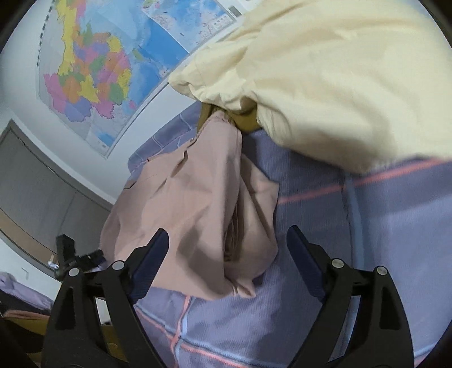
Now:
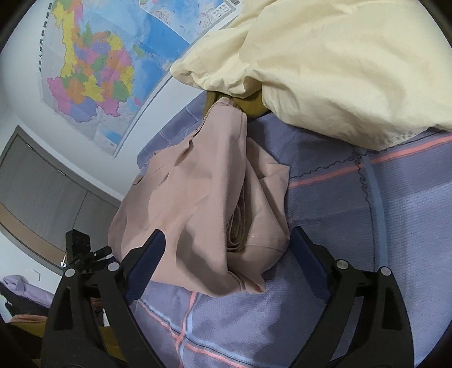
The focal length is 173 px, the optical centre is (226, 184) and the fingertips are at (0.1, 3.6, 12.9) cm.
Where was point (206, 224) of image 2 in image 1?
[204, 235]
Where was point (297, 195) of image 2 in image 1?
[285, 210]
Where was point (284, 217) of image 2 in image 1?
[273, 231]
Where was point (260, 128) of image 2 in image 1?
[253, 144]
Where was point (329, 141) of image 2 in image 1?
[317, 163]
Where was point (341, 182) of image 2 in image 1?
[324, 200]
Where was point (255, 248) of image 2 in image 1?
[247, 257]
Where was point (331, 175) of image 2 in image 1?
[316, 194]
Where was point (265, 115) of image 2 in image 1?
[257, 131]
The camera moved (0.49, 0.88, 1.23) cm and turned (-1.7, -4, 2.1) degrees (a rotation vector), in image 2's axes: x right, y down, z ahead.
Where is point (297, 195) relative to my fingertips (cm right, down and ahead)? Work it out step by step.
Match in image 1: (285, 210)
Lens distortion: small
Corrected for the turn = (285, 210) rotated by (1.7, 4, -2.1) degrees = (299, 203)
Disparity in y = 203 - 195 = 8 px, too small to triangulate
Estimated depth ≈ 14.0 cm
Right of the camera ≈ 6.1 cm
Down from the camera ≈ 0.9 cm
From the fingertips = (right, down, depth) - fingertips = (6.1, 0.9, 14.0) - (0.1, 3.6, 12.9) = (6.0, -2.7, 1.1) cm
Between the fingers? no
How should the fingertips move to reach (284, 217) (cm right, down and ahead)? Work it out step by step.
Match in image 1: (273, 231)
Lens distortion: small
Corrected for the turn = (273, 231) rotated by (1.7, 4, -2.1) degrees = (287, 225)
Disparity in y = 225 - 217 = 8 px, too small to triangulate
Estimated depth ≈ 13.4 cm
Right of the camera ≈ 4.8 cm
Down from the camera ≈ 2.7 cm
From the fingertips = (right, down, depth) - fingertips = (4.8, 2.7, 13.4) - (0.1, 3.6, 12.9) = (4.7, -0.9, 0.5) cm
Between the fingers? maybe
